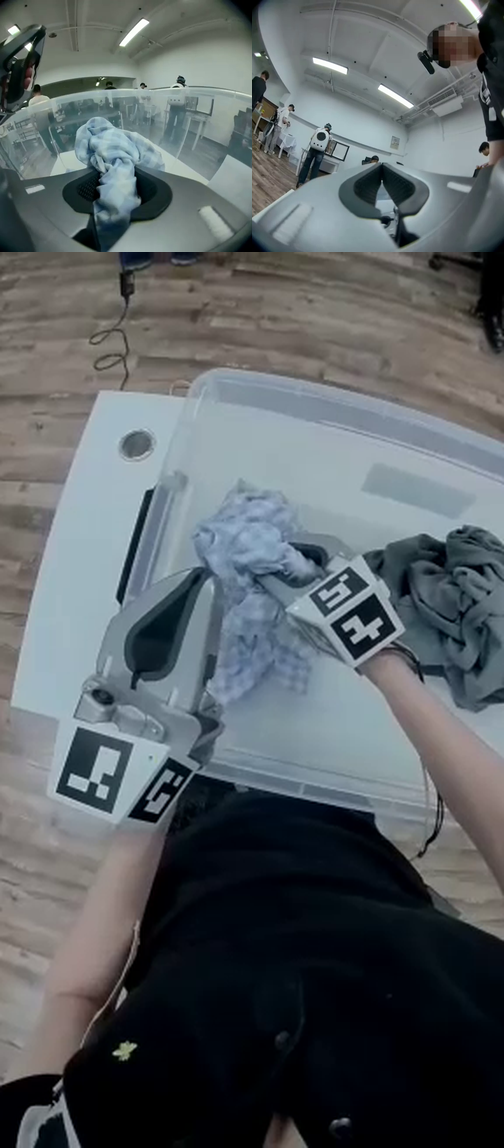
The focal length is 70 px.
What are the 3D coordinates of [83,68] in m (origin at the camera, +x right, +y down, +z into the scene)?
(-1.645, -2.366, 2.278)

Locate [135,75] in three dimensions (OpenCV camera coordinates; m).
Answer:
(0.535, -2.578, 3.424)

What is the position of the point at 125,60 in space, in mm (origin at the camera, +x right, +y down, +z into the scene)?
(62, -3144, 2953)

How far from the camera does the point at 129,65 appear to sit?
3.100 meters

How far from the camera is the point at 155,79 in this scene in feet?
9.026

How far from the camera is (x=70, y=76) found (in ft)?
7.099

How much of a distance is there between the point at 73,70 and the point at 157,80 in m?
3.387

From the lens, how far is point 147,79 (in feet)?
10.201

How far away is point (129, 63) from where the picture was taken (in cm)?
307.3

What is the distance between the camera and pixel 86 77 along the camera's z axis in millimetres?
2547

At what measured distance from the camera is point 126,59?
2.946 metres

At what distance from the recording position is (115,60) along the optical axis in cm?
275.1

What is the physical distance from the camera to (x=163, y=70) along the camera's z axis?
2.301 meters

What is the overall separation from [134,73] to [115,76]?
1.076 metres
